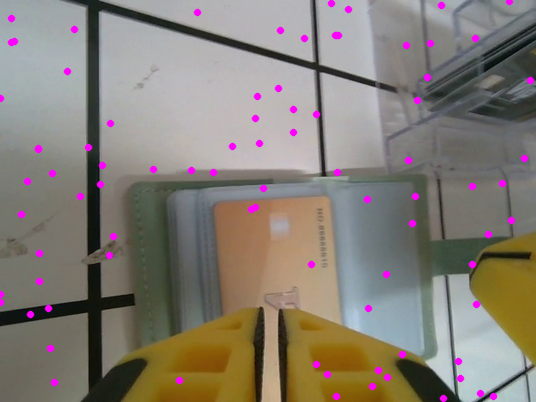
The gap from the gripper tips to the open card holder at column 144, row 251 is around 0.05 m.
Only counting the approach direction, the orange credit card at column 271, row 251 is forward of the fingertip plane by 0.04 m.
